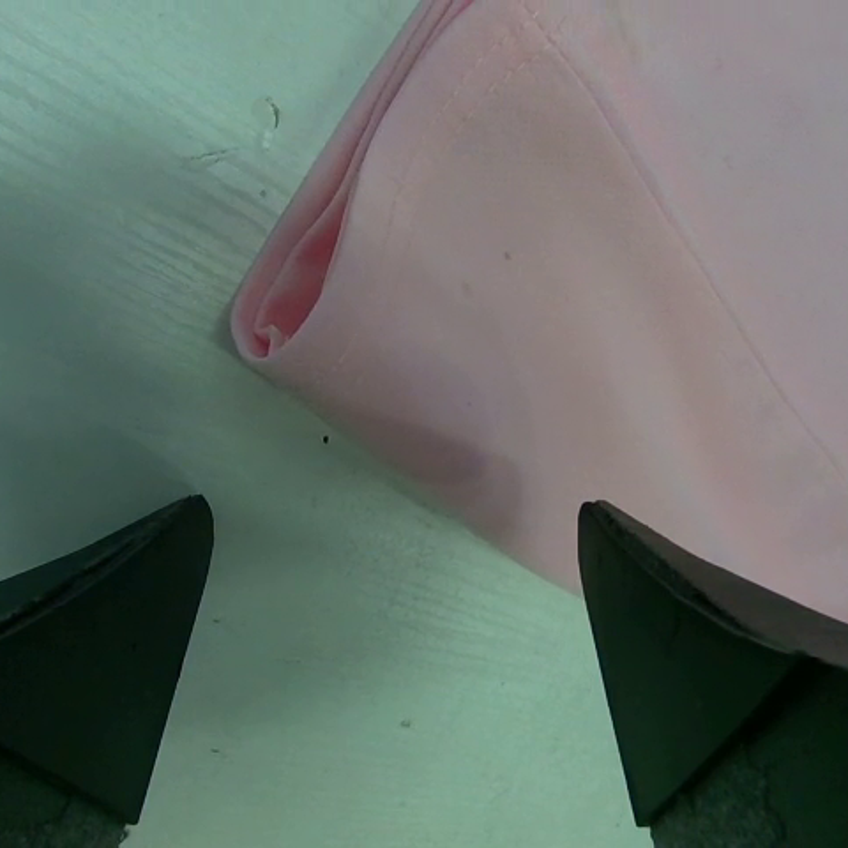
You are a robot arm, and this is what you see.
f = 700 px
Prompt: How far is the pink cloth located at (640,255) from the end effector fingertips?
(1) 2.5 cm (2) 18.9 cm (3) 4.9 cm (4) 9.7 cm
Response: (4) 9.7 cm

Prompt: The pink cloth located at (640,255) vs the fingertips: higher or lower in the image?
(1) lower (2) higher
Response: (2) higher

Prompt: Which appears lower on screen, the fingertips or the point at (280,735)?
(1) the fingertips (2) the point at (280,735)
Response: (2) the point at (280,735)

